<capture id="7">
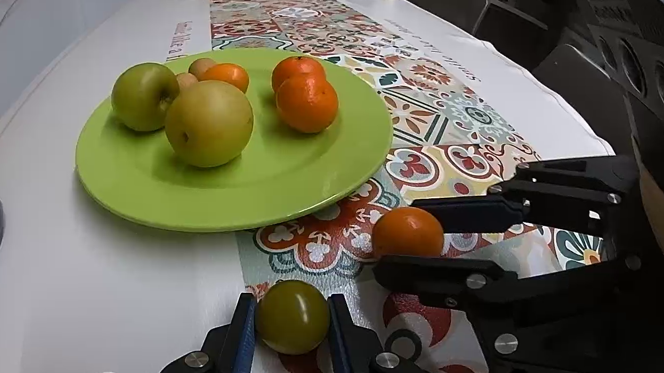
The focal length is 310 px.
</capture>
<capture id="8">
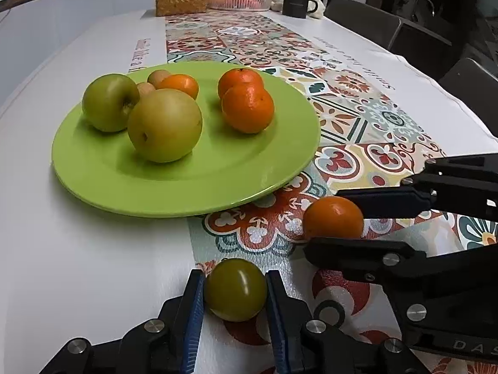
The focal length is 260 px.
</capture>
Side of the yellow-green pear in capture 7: left.
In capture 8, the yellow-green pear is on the left.
